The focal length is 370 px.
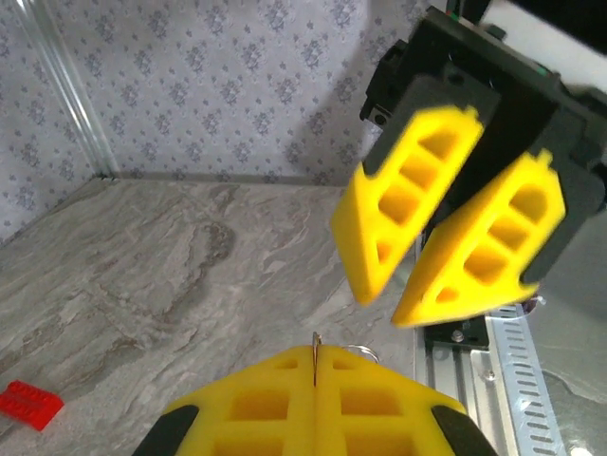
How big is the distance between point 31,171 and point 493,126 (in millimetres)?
876

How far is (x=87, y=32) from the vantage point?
0.726 m

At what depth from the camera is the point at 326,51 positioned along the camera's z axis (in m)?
0.658

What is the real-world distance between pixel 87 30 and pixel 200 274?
558 mm

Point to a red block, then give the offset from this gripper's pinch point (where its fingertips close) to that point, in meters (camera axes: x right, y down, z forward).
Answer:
(28, 404), offset (-0.297, 0.150, 0.297)

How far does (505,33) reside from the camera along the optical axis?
140mm

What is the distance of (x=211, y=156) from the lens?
841 millimetres

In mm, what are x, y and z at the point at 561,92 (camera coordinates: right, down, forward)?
(83, -45, 121)

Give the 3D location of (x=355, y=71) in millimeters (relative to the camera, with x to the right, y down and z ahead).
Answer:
(84, -282, 666)

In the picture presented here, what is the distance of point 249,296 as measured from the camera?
0.512m

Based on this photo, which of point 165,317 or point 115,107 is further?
point 115,107

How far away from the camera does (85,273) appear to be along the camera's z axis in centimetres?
58.1

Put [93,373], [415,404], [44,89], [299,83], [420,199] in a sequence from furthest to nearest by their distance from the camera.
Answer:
[44,89]
[299,83]
[93,373]
[420,199]
[415,404]

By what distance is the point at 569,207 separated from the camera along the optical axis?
10.9cm

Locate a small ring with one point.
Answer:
(359, 352)

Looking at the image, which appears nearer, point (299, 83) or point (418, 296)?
point (418, 296)

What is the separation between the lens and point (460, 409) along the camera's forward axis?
63 millimetres

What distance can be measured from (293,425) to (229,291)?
482mm

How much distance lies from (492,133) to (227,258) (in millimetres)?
496
